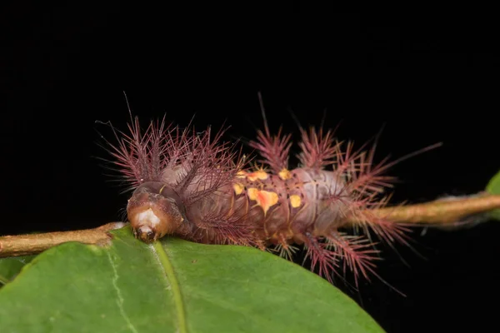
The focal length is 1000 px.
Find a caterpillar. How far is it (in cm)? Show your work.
Position in the image: (258, 193)
Endpoints: (111, 161), (408, 228)
Size in pixels = sqrt((408 - 111)**2 + (228 - 161)**2) = 304 px
Physical size ~ 2.2 cm
Depth = focal length * physical size / size in pixels = 1000 * 2.2 / 304 = 7.2 cm
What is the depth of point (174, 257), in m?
0.06
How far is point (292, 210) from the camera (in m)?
0.07
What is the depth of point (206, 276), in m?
0.06
